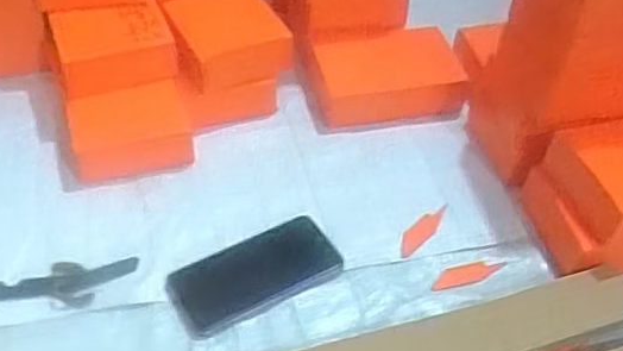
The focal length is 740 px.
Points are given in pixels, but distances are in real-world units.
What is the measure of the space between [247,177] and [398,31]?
0.991ft

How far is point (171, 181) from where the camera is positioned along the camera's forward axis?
0.808 meters

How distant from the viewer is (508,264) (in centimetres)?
75.0

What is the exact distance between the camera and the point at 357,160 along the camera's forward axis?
0.847 metres

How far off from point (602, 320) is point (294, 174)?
342mm

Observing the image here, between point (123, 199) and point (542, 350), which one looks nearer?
point (542, 350)

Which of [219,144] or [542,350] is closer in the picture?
[542,350]

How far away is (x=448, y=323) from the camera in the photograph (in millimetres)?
674

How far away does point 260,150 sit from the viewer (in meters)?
0.842

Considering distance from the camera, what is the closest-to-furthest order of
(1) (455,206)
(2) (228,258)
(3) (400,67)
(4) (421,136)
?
1. (2) (228,258)
2. (1) (455,206)
3. (4) (421,136)
4. (3) (400,67)

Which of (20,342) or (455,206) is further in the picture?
(455,206)

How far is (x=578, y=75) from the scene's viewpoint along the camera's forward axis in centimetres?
72.5

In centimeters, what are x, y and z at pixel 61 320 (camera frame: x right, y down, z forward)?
(-23.1, 13.4, 67.2)

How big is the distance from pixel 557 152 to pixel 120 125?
0.495 metres

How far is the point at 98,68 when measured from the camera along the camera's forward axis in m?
0.819

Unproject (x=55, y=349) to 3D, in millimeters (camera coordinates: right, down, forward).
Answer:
(-230, 156, 652)

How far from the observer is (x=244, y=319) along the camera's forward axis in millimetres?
675

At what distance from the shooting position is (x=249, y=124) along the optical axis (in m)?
0.877

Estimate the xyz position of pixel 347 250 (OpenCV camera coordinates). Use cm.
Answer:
(3.6, 7.6, 74.6)

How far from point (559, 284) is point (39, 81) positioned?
650 millimetres

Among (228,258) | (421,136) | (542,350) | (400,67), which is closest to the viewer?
(542,350)

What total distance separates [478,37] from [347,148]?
0.247m

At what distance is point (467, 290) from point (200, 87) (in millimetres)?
377
